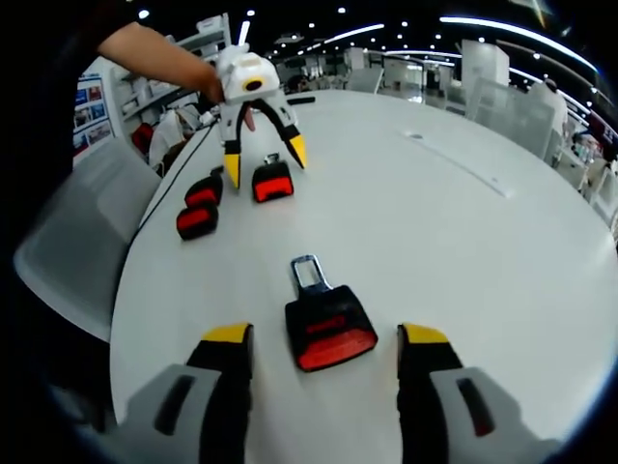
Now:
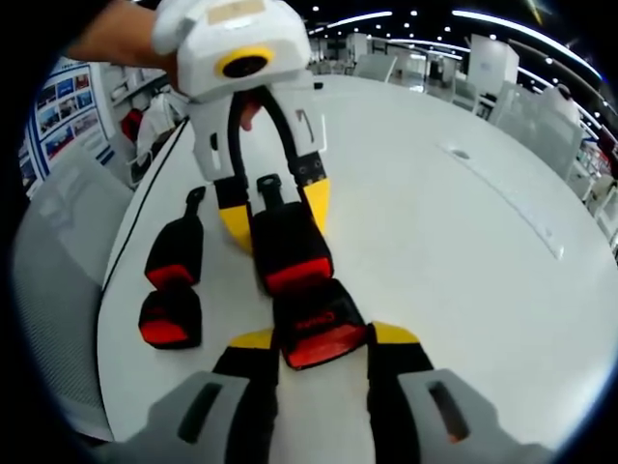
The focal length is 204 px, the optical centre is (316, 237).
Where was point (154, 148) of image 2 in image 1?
[167, 158]
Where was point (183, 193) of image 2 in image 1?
[207, 171]
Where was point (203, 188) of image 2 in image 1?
[222, 167]
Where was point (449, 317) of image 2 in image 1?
[375, 209]
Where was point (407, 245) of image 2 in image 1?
[349, 179]
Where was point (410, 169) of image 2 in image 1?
[366, 146]
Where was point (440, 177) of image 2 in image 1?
[389, 149]
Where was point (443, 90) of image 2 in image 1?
[440, 99]
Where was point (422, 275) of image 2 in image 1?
[357, 191]
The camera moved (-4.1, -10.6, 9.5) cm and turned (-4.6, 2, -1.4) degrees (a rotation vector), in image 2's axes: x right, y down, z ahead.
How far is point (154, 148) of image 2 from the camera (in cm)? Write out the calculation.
Same point in image 1: (167, 158)
Lens distortion: too large to triangulate
Depth ≈ 118.7 cm
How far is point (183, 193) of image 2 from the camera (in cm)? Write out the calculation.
Same point in image 1: (207, 171)
Lens distortion: too large to triangulate
Depth ≈ 24.6 cm
